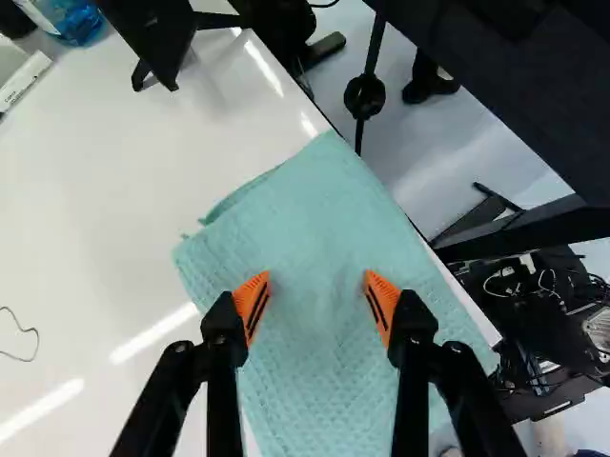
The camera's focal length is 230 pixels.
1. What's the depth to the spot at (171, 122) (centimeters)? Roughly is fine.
24 cm
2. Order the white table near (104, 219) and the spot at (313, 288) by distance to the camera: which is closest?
the spot at (313, 288)
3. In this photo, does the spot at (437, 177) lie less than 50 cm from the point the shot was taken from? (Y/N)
N
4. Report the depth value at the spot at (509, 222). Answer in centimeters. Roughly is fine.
48 cm
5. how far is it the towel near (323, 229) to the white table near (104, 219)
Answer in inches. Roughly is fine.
9 in
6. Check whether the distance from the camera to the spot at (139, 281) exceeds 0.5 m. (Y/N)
N
